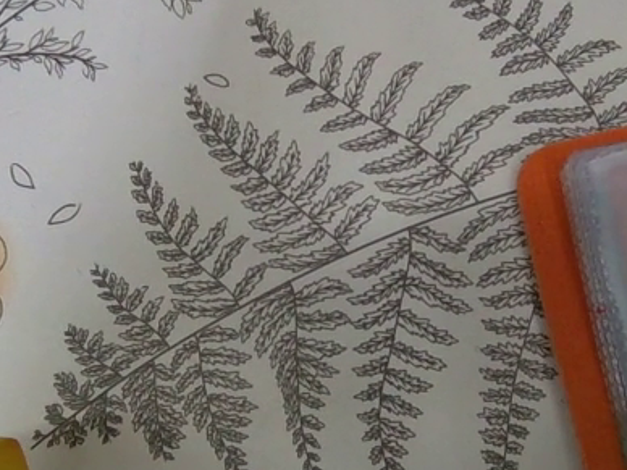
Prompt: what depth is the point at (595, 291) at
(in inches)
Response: 3.9

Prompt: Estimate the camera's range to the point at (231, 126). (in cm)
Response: 12.0

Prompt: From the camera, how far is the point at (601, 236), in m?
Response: 0.100

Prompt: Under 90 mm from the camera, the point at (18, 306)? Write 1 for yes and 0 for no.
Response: 0

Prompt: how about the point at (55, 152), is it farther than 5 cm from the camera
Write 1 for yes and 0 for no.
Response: 1

